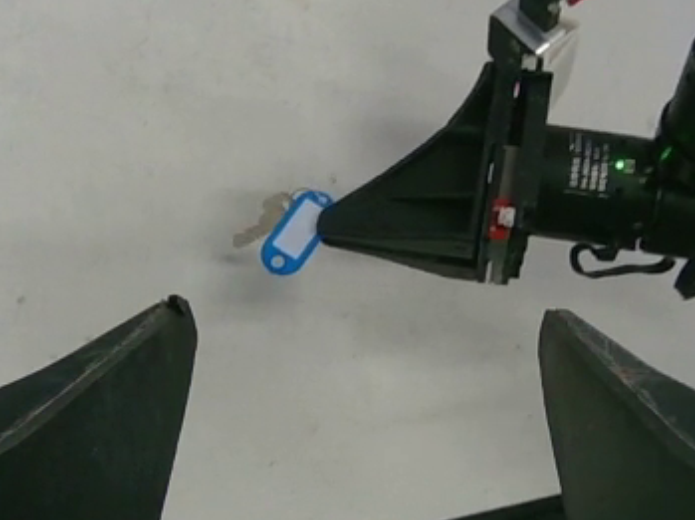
1. How far does the TCP still need to travel forward to reach the level of the blue tag? Roughly is fine. Tell me briefly.
Still 0.15 m.
2. Say whether the arm needs to shift left or right to align with the blue tag. Tell me briefly.
Confirmed: left.
